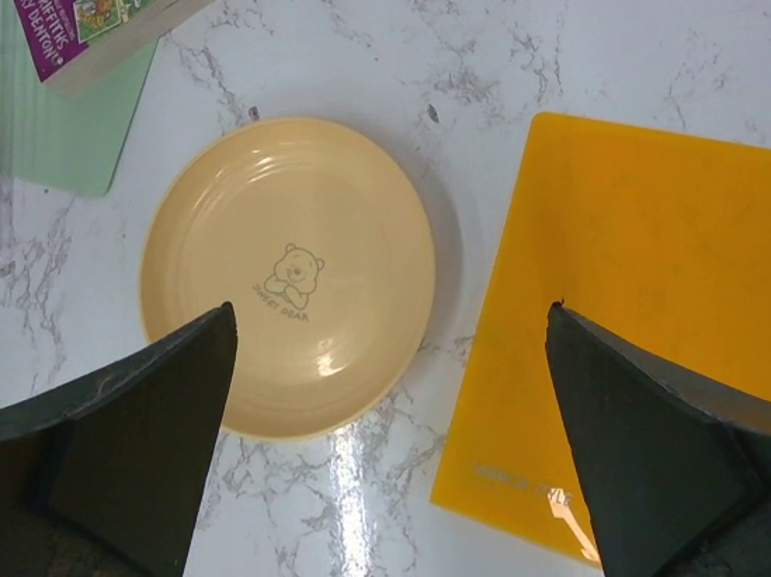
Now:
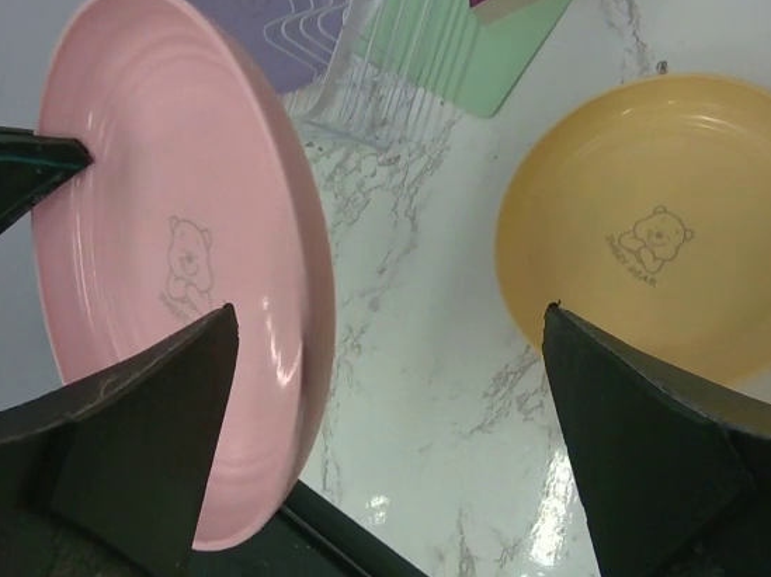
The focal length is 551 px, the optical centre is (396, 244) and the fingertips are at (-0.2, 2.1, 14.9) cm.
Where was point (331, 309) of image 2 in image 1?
out of view
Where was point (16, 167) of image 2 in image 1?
out of view
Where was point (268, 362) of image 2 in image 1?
out of view
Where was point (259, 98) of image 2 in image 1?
out of view
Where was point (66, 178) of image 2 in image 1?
out of view
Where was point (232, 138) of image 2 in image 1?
out of view
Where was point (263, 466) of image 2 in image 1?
out of view
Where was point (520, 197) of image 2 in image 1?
[157, 274]
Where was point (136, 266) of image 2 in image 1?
out of view
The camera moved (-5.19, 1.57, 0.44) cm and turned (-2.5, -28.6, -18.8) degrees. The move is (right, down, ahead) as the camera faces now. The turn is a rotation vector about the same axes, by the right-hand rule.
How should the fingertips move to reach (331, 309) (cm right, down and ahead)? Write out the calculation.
In image 1: out of view, so can't triangulate
Depth ≈ 15.3 cm
Right of the camera = (x - centre x) * depth / focal length = (331 - 396) * 15.3 / 551 = -1.8 cm
Down from the camera = (y - centre y) * depth / focal length = (309 - 244) * 15.3 / 551 = 1.8 cm
From the fingertips = (right, down, depth) - fingertips = (-1.8, 1.8, 15.3) - (-0.2, 2.1, 14.9) = (-1.6, -0.3, 0.4) cm
If I closed now, would that point be between the fingertips? yes
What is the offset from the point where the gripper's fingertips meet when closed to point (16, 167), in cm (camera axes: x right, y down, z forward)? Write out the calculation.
In image 1: out of view, so can't triangulate
Depth ≈ 23.8 cm
Right of the camera ≈ -16.7 cm
Down from the camera ≈ -3.3 cm
From the fingertips = (right, down, depth) - fingertips = (-16.7, -3.3, 23.8) - (-0.2, 2.1, 14.9) = (-16.5, -5.4, 8.9) cm
If I closed now, would that point be between the fingertips? no
